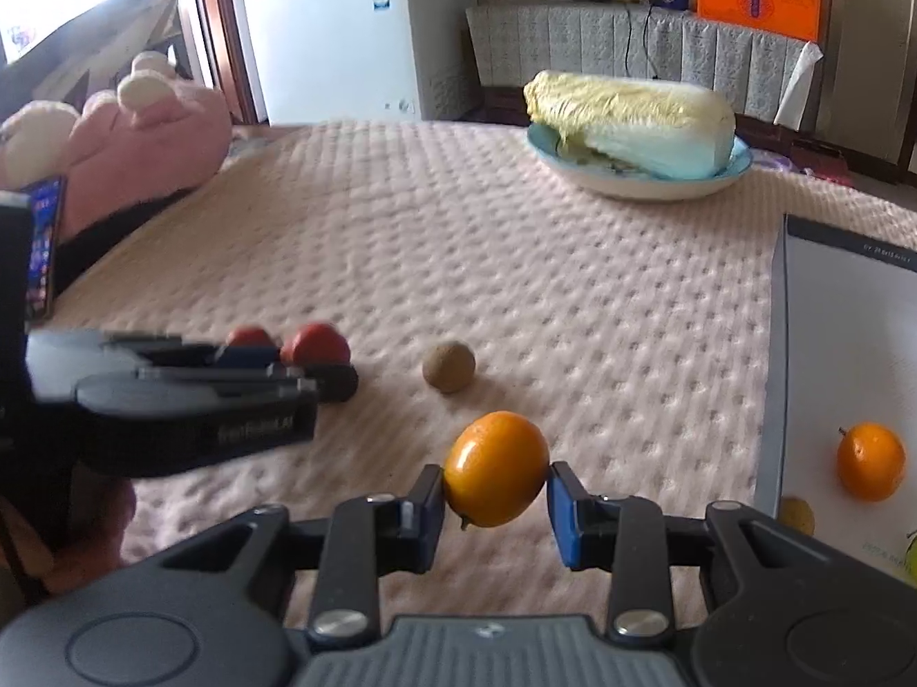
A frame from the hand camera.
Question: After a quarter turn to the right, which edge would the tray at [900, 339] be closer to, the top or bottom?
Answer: bottom

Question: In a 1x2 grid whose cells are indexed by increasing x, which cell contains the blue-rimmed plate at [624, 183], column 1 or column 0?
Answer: column 1

